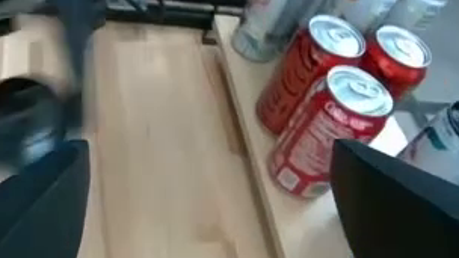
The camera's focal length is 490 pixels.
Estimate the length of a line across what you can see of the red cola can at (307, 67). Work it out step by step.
Real size ≈ 12.7 cm
Edge pixels: (258, 117), (349, 26)
Apparent size = √((349 − 258)² + (117 − 26)²) = 129 px
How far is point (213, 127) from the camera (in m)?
0.555
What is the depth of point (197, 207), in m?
0.478
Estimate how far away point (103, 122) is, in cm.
52.0
